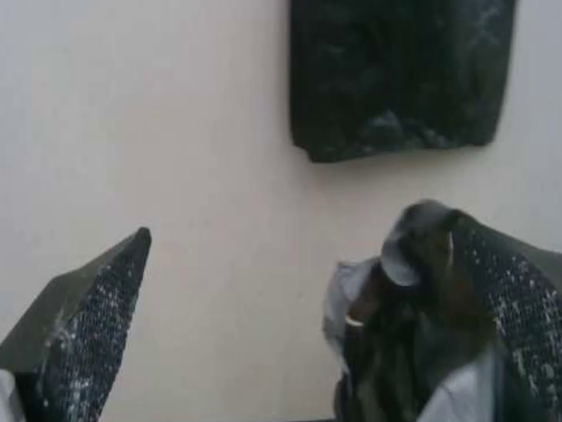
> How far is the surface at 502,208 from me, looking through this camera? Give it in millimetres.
I'd estimate 572mm.
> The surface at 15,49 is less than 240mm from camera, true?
No
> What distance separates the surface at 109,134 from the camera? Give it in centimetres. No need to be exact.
Maybe 47cm.
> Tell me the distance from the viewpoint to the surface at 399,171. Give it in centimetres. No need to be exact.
Maybe 54cm.
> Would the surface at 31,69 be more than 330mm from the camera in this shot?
Yes
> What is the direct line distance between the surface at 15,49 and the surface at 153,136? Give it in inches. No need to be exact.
Approximately 7in.
